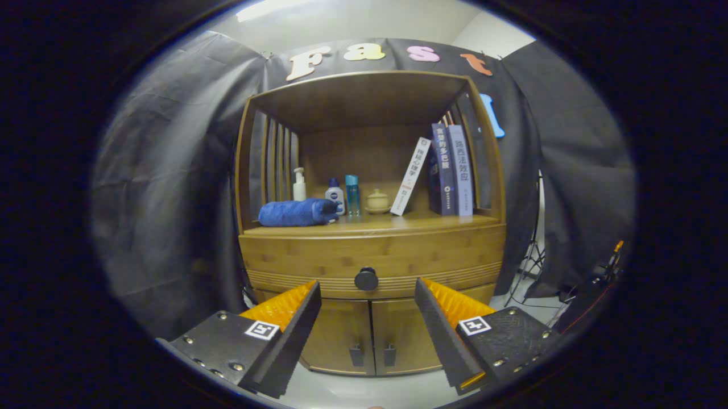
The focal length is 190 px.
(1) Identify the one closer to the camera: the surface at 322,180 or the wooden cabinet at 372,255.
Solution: The wooden cabinet at 372,255
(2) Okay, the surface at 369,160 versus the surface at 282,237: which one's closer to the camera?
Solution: The surface at 282,237
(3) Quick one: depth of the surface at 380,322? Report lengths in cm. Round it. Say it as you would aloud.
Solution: Thirty-one centimetres
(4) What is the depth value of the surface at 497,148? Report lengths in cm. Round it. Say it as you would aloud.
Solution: Twenty-eight centimetres
